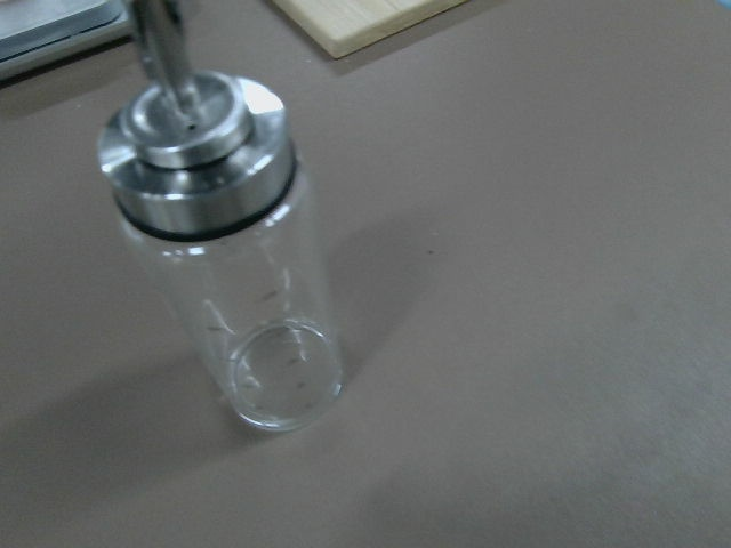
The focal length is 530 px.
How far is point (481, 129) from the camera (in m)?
0.369
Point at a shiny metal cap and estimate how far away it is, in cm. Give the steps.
Location: (197, 156)
Edge pixels: (121, 110), (291, 143)
Size in pixels = √((291 − 121)² + (143 − 110)²) = 173 px
Actual size ≈ 4.6 cm
Distance = focal length × actual size ÷ size in pixels = 530 × 4.6 ÷ 173 = 14.1 cm
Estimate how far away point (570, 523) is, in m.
0.234
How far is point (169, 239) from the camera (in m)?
0.152
